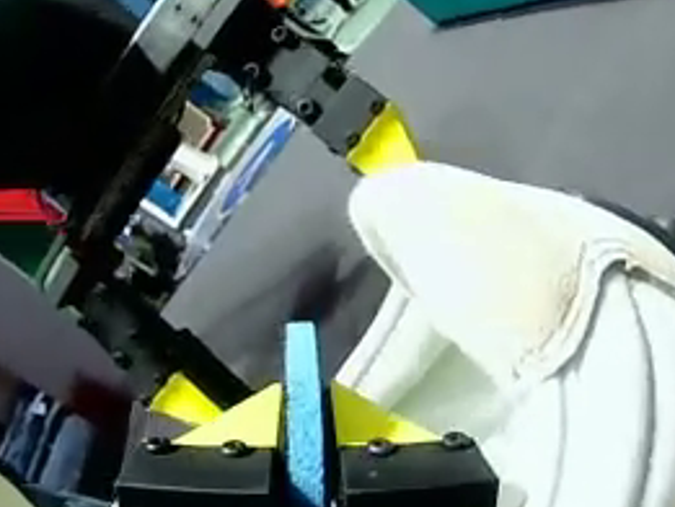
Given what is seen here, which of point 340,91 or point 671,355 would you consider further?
point 340,91

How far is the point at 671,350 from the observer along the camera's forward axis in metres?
0.074

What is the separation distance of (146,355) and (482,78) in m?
0.323

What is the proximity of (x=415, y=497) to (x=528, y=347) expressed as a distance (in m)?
0.028

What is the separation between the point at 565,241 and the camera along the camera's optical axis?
0.083 metres

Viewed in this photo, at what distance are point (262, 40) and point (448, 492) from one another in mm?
132

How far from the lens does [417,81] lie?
0.519m

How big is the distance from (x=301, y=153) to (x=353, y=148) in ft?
2.092

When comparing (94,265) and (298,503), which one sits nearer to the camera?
(298,503)

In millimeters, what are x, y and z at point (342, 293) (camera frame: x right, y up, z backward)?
(4, -28, -383)

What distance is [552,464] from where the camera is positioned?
0.242 feet

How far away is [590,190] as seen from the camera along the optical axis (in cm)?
22.5

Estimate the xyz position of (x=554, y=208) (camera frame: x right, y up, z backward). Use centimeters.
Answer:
(3.7, 0.7, -8.8)

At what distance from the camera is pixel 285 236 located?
591 millimetres

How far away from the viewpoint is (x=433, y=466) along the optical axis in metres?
0.083

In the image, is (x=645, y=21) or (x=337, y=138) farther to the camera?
(x=645, y=21)

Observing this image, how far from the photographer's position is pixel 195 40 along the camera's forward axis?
5.90 inches

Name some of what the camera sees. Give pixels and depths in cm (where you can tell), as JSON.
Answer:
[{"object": "shoe", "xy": [580, 373], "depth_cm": 7.5}, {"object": "black insole", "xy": [301, 373]}]
